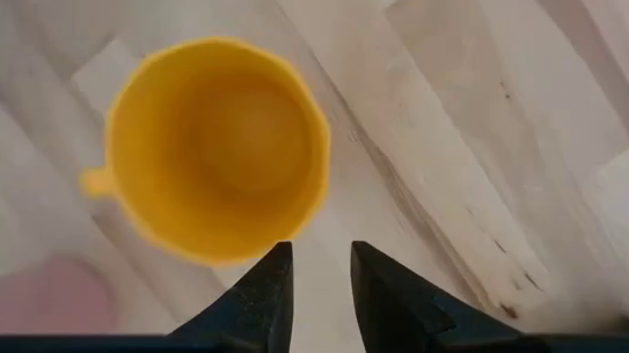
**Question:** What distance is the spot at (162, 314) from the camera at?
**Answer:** ~25.7 cm

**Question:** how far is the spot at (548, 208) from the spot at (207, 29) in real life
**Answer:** ~23.9 cm

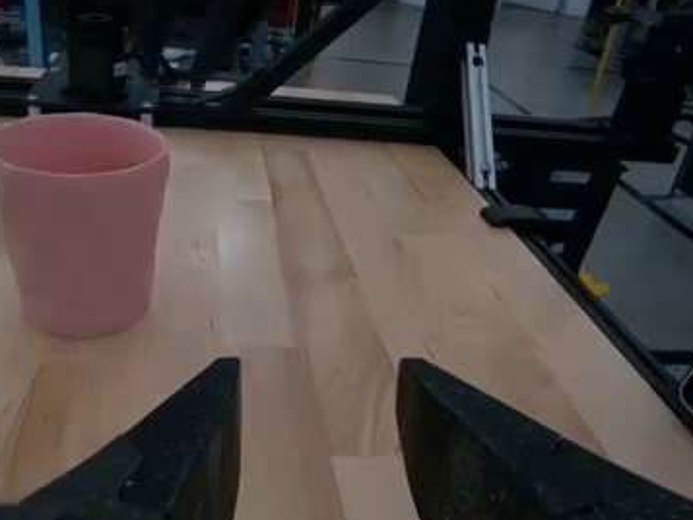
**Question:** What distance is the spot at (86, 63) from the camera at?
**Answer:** ~58.4 cm

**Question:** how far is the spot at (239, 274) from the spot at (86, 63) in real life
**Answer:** ~32.0 cm

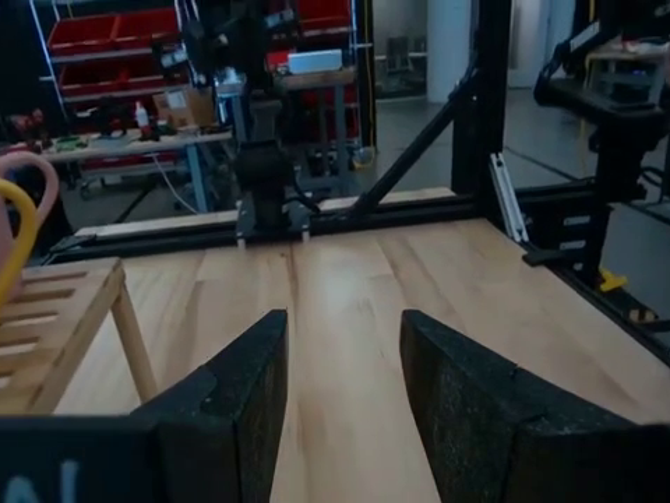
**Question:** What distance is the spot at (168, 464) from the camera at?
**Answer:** ~3.6 cm

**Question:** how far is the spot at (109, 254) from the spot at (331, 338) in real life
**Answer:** ~45.4 cm

